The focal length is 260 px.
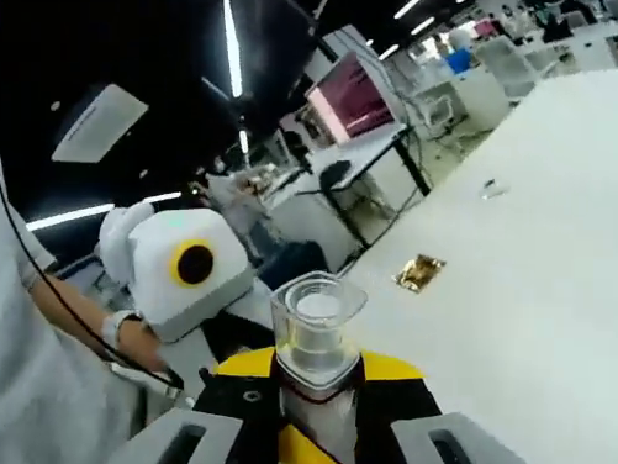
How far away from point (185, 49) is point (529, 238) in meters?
3.064

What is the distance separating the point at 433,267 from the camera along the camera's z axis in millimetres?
338

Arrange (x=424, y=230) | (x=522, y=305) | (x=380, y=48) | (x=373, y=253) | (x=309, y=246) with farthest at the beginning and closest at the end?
1. (x=380, y=48)
2. (x=309, y=246)
3. (x=373, y=253)
4. (x=424, y=230)
5. (x=522, y=305)

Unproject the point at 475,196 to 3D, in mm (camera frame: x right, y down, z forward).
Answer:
(294, -63, 392)

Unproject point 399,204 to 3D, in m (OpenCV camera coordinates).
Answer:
(0.696, -0.215, 1.931)

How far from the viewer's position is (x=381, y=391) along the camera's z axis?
0.072 metres

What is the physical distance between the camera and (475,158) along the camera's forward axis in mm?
498

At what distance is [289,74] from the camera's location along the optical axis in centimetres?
75.1

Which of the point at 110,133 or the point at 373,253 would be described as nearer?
the point at 373,253

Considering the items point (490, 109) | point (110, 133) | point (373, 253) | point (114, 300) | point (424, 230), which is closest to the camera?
point (424, 230)

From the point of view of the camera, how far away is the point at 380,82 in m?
0.544

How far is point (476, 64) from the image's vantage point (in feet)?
5.849

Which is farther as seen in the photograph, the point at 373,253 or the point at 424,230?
the point at 373,253

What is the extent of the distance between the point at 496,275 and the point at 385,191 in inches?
68.06

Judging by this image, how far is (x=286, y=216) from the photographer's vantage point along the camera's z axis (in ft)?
5.701

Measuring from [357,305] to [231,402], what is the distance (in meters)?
0.052

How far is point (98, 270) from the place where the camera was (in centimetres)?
361.8

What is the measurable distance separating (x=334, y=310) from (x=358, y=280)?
1.203 feet

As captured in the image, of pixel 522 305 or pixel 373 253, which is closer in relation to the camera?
pixel 522 305

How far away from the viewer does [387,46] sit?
13.081 feet

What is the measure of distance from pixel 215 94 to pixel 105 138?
1818mm

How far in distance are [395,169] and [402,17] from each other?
4.386 m

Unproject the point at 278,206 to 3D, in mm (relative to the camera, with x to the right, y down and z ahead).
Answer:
(-204, -167, 1718)
